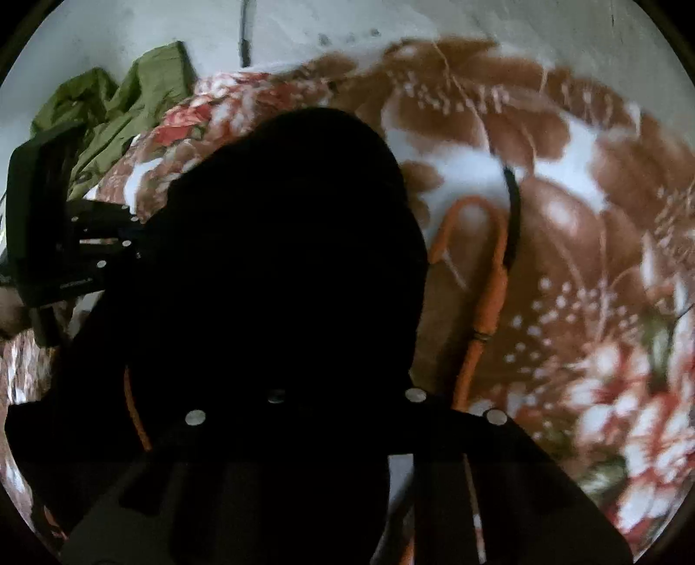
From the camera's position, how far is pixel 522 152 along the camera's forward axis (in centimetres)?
13.3

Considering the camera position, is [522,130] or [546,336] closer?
[546,336]

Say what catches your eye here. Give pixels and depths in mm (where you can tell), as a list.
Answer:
- orange drawcord (493, 299): 117 mm
- green cloth (113, 108)

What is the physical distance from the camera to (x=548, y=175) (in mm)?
124

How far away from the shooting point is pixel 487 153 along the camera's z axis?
0.142 m

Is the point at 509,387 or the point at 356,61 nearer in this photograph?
the point at 509,387

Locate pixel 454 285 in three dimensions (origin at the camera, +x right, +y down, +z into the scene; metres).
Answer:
(0.055, 0.002, 0.130)

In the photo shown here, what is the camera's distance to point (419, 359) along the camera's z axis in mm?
126

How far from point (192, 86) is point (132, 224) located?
0.360 meters

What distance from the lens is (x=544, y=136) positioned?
0.126 meters

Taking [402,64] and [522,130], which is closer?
[522,130]

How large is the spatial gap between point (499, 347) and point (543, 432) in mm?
56

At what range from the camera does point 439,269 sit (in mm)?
135

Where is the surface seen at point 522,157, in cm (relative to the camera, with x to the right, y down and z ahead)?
(11.5, -8.1, 13.3)

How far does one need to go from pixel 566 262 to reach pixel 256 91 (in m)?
0.345

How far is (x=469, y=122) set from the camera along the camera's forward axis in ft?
0.495

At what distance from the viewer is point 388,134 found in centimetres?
17.4

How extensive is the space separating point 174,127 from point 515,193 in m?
0.409
